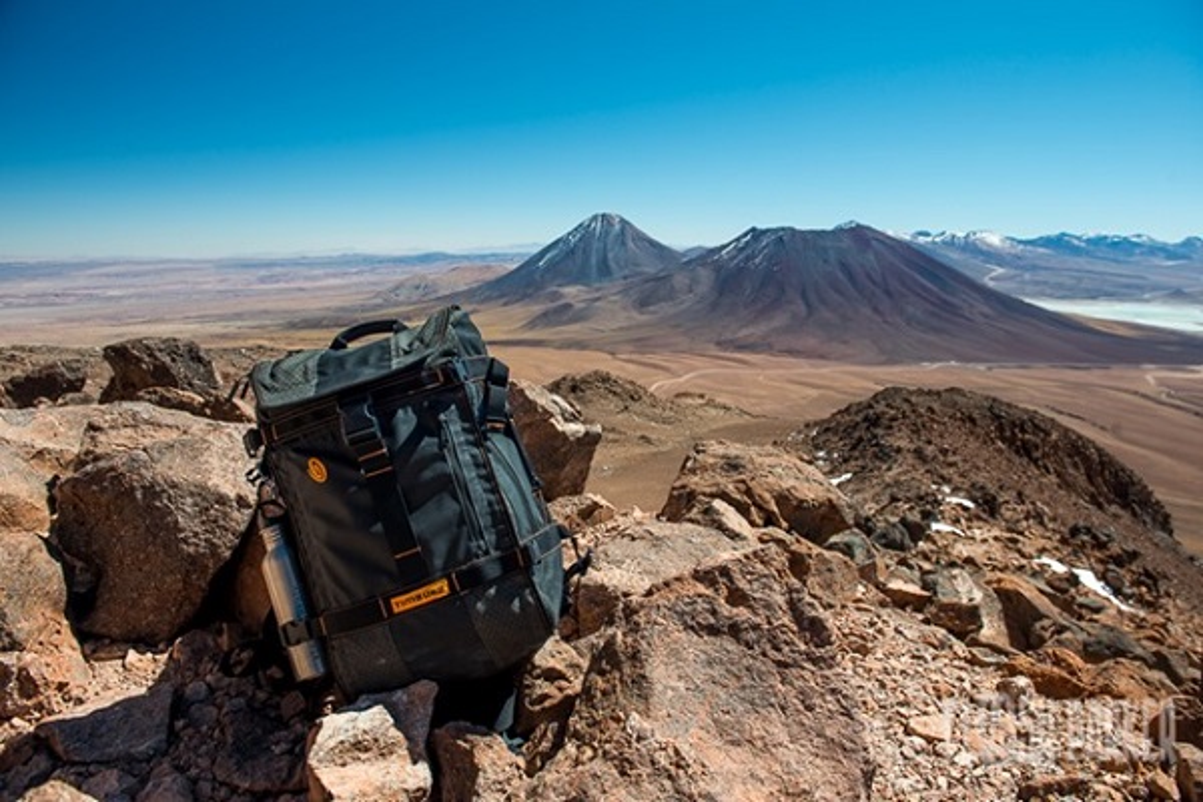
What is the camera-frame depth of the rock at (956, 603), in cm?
325.6
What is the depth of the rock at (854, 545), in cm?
388.4
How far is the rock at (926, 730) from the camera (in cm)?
195.3
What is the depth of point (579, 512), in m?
3.652
